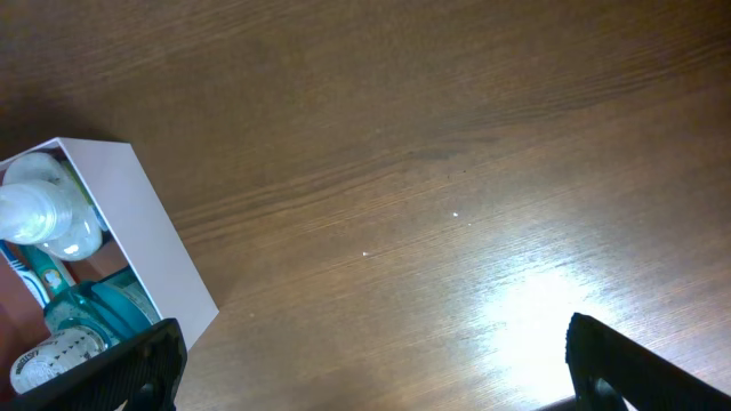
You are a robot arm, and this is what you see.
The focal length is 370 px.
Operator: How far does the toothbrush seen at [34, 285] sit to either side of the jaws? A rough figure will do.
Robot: Should be 0.31 metres to the left.
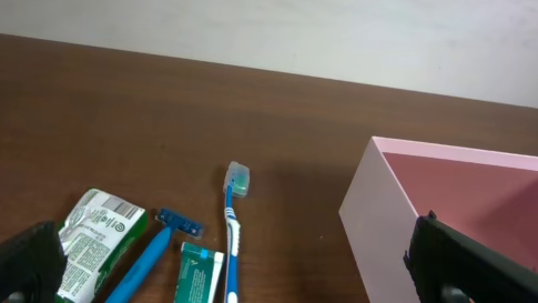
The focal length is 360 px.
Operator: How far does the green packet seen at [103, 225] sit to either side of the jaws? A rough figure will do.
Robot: Should be 0.10 metres to the left.
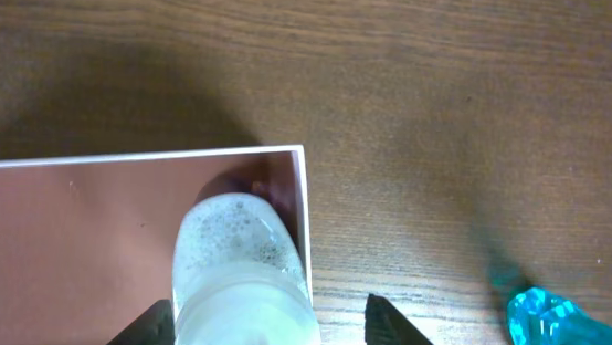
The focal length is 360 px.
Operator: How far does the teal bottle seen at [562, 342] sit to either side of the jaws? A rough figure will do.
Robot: Should be 0.18 metres to the right.
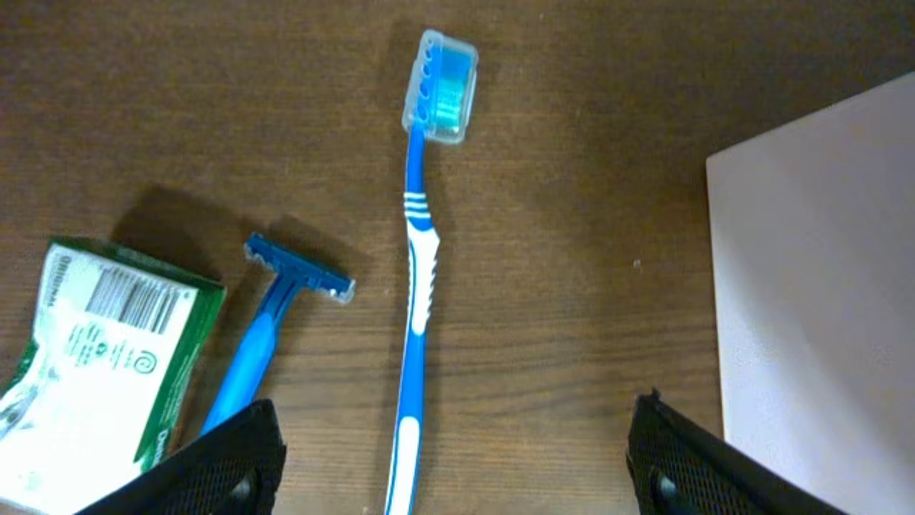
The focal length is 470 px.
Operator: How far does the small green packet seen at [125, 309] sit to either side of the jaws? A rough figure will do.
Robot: Should be 0.11 metres to the left.
